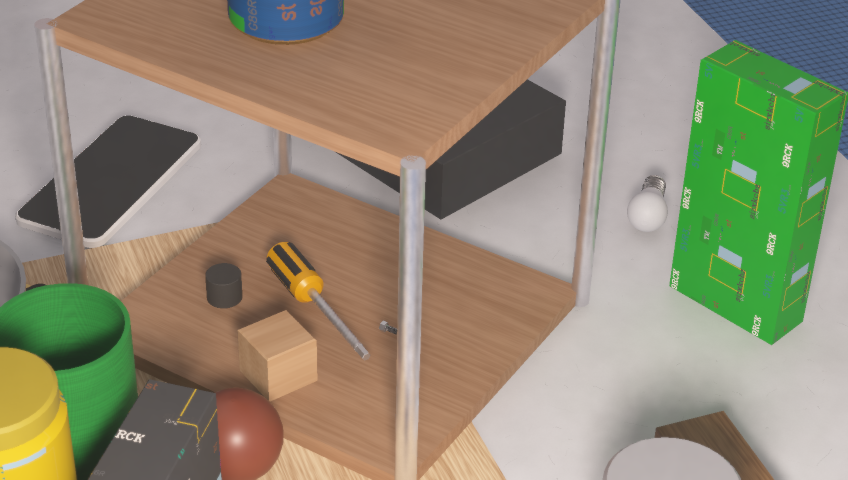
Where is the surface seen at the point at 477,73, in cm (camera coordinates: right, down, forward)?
(2.9, -9.1, 95.1)

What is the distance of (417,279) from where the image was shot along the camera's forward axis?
0.920 m

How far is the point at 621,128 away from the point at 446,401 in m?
0.361

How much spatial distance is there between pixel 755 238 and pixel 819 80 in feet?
0.370

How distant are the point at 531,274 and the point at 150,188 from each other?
0.290 meters

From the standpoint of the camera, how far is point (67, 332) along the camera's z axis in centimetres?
101.5

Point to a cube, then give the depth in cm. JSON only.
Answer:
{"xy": [277, 355], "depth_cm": 105.2}

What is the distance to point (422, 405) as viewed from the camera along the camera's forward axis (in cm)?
107.1

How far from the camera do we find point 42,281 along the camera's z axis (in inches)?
46.37

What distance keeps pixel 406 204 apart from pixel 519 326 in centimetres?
26.5

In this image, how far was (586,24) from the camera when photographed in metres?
1.017

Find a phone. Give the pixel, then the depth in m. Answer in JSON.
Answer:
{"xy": [114, 178], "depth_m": 1.266}

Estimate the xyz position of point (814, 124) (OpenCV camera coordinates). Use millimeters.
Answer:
(234, -69, 1040)

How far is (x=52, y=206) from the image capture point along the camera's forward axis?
1236 millimetres

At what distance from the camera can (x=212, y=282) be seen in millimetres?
1130

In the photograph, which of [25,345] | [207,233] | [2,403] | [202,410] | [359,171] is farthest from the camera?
[359,171]

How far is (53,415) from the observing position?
87.9cm

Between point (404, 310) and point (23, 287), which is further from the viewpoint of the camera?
point (23, 287)

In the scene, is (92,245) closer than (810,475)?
No
